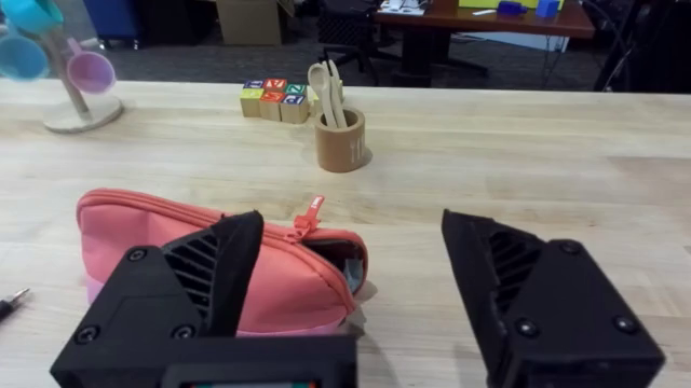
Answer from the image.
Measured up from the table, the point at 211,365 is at 8.3 inches.
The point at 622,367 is 8.1 inches above the table.
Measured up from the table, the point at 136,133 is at 0.0 inches.
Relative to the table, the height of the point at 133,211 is 3.4 inches.
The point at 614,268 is 0.0 inches above the table.
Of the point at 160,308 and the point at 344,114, the point at 344,114 is lower.
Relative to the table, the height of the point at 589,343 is 8.2 inches.
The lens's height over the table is 11.2 inches.
